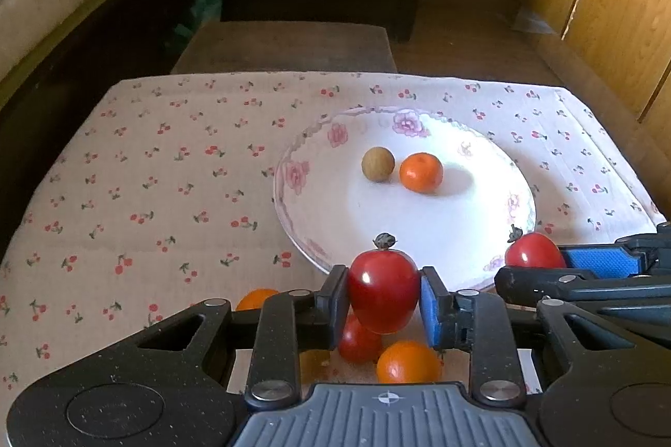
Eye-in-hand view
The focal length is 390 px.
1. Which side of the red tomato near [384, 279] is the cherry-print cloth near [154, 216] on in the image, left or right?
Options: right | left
left
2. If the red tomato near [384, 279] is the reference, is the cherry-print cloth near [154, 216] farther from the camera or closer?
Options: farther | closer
farther
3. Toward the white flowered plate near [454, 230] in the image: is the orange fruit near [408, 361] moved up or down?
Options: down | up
up
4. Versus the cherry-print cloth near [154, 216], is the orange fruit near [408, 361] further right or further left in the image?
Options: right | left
right
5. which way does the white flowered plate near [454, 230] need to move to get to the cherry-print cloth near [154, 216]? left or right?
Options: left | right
left
